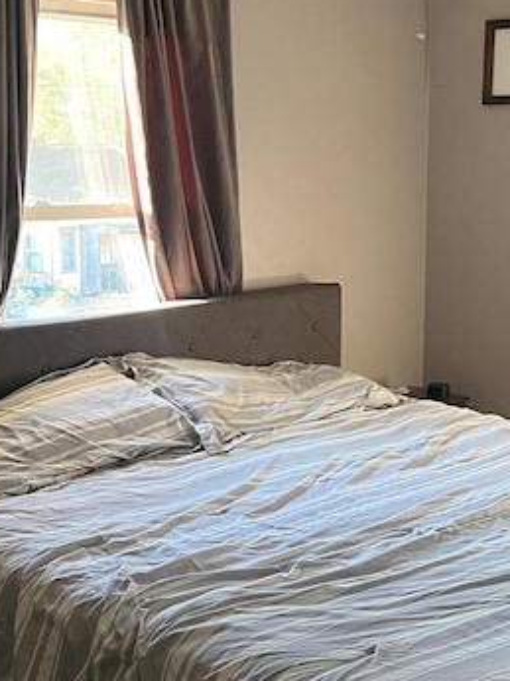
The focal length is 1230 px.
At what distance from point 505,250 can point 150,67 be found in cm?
179

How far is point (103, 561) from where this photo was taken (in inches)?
109

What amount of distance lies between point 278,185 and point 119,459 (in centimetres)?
161

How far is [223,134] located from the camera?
439cm

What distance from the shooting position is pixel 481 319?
5.27 m

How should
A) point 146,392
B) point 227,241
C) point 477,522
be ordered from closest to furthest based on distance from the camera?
point 477,522 < point 146,392 < point 227,241

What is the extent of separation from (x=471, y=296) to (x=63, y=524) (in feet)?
8.95

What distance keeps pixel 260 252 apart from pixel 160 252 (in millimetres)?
556

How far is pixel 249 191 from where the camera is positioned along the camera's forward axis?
4665 mm

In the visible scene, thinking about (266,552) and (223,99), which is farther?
(223,99)

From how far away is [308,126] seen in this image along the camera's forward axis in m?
4.86

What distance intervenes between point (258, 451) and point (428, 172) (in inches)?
83.0

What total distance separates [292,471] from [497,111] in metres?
2.24

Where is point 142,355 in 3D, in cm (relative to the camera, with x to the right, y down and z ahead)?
(-38, 5, 411)

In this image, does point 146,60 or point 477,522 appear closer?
point 477,522

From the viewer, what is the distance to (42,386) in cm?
374

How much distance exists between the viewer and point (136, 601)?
2.54 meters

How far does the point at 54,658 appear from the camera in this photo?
258cm

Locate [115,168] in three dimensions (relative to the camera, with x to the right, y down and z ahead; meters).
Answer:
(-0.49, -0.60, 4.27)

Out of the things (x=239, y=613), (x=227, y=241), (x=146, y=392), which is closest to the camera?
(x=239, y=613)

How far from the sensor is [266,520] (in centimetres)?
309

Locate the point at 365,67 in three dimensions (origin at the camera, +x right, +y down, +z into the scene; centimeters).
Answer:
(45, -113, 505)

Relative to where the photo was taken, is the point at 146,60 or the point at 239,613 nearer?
the point at 239,613
